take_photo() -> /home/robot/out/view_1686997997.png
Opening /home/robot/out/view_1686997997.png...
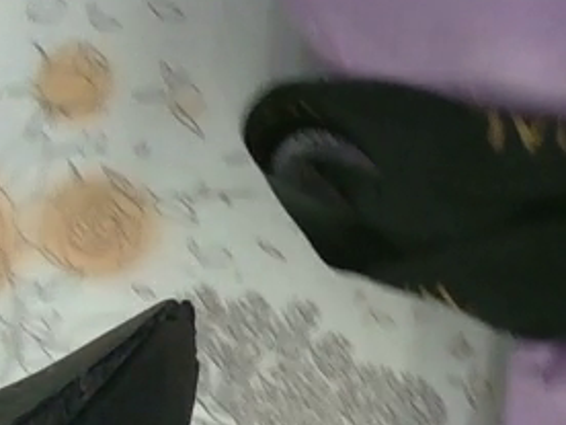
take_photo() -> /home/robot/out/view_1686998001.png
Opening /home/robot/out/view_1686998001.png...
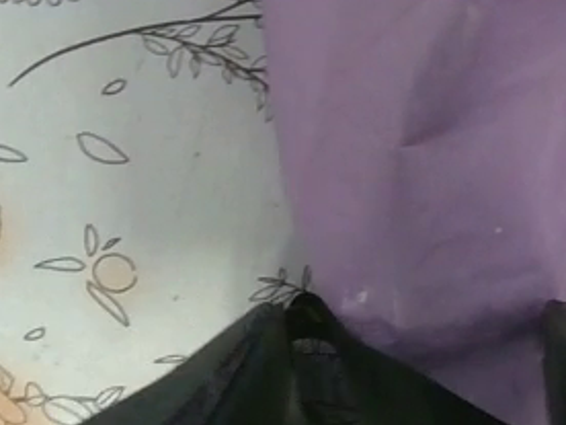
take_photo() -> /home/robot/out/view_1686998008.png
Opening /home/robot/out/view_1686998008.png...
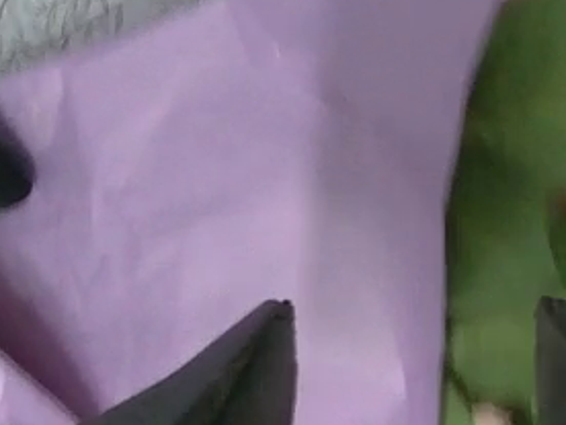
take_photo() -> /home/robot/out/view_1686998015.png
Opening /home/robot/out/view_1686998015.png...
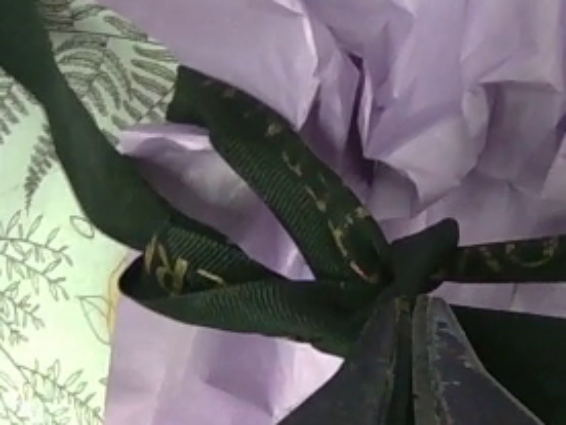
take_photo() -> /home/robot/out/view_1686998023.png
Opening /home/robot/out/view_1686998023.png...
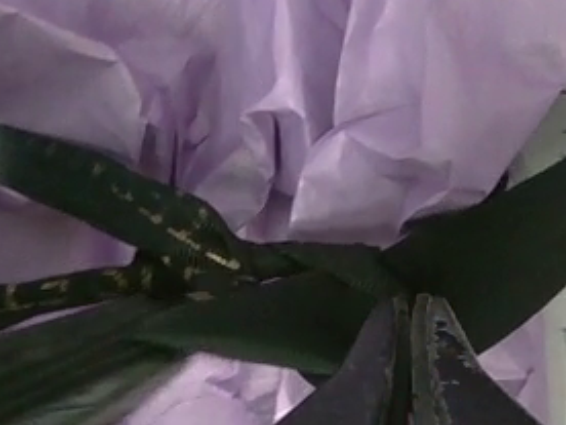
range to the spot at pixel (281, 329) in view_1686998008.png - 136 mm
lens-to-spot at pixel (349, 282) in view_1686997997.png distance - 249 mm
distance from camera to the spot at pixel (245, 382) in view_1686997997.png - 256 mm
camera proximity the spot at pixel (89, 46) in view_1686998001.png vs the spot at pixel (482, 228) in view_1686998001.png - the spot at pixel (482, 228) in view_1686998001.png
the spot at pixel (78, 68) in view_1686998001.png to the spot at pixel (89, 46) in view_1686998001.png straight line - 4 mm
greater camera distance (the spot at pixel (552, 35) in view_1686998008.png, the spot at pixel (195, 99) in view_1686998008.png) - the spot at pixel (195, 99) in view_1686998008.png
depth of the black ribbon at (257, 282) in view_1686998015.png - 164 mm
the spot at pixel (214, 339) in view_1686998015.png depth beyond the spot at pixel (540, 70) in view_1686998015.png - 47 mm
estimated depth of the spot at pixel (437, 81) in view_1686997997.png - 187 mm
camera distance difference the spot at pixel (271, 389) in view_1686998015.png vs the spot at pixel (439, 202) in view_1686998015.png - 41 mm
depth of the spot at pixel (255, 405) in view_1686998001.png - 113 mm
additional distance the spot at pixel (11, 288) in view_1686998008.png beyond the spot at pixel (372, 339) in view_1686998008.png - 52 mm
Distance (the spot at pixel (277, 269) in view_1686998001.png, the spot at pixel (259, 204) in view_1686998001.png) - 14 mm
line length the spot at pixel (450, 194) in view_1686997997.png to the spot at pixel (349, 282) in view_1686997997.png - 63 mm
